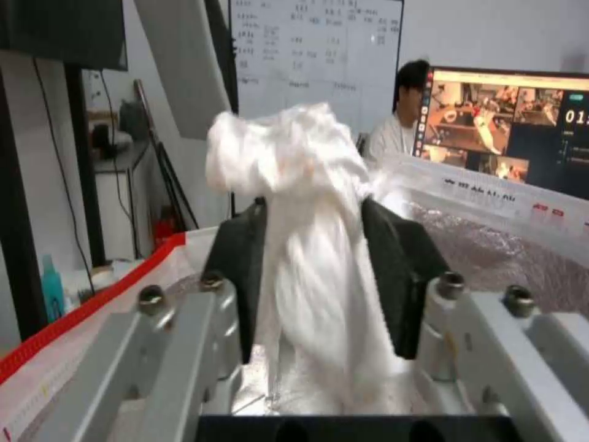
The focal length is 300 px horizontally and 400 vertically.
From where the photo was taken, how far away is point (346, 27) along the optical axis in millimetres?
2670

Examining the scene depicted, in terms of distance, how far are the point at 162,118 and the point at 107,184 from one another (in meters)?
1.147

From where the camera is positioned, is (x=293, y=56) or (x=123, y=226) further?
(x=293, y=56)

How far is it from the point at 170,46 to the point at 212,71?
0.264 meters

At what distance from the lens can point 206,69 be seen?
4.555 feet

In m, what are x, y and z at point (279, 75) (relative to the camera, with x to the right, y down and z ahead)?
(-0.150, -1.000, 2.650)

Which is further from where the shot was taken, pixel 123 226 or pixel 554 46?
pixel 554 46

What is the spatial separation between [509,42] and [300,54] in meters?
1.987

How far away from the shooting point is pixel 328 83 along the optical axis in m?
2.769

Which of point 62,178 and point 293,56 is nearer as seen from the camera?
point 62,178

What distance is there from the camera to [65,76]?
3.298 feet

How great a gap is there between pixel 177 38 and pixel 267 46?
131.5 centimetres

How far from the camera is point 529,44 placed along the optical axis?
278.5 centimetres

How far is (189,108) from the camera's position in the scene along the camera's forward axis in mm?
1642

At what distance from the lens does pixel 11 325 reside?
699 millimetres

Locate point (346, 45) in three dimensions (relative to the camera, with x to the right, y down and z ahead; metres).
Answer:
(0.459, -1.239, 2.715)

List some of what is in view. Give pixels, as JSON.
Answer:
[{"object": "crumpled tissue", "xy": [307, 245]}]

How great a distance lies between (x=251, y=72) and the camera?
2578 millimetres
